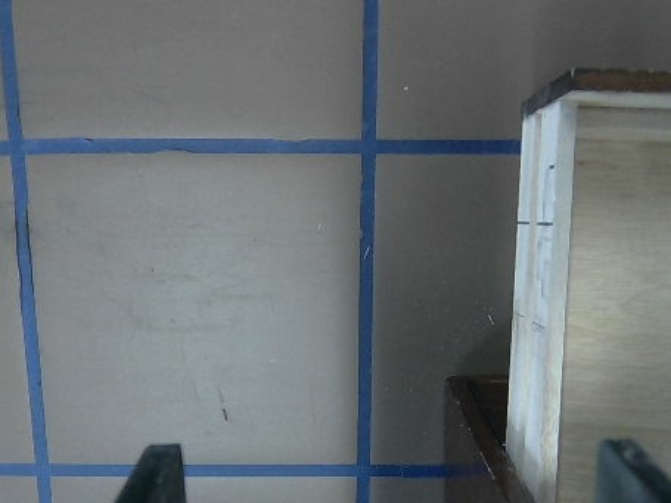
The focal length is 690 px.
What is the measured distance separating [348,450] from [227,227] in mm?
186

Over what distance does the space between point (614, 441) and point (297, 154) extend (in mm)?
362

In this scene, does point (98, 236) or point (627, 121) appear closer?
point (627, 121)

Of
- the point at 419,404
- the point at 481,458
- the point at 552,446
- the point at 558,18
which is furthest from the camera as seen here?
the point at 419,404

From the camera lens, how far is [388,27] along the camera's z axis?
1.517ft

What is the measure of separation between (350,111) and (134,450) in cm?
29.1

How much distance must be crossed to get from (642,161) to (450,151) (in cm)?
13.9

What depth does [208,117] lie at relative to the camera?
1.547 feet

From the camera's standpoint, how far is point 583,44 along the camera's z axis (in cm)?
46.3

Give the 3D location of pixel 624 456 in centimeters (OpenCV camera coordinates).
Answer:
(5.5, 3.9, 12.9)

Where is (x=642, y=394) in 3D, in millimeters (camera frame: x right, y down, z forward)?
(165, 77, 367)

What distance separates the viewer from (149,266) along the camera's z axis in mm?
486

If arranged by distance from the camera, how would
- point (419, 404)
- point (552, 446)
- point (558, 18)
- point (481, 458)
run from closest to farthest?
point (552, 446), point (481, 458), point (558, 18), point (419, 404)

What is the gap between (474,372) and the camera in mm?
497

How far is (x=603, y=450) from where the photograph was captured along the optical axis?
0.138 metres

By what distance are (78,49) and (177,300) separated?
7.10 inches

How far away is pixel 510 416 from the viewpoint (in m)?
0.371

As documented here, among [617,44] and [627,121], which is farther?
[617,44]

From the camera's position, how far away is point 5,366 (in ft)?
1.633

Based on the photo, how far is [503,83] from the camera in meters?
0.467

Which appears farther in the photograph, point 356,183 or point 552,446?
point 356,183

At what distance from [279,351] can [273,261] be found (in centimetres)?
6.6

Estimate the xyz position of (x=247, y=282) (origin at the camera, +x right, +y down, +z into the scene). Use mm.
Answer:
(-63, 22, 488)
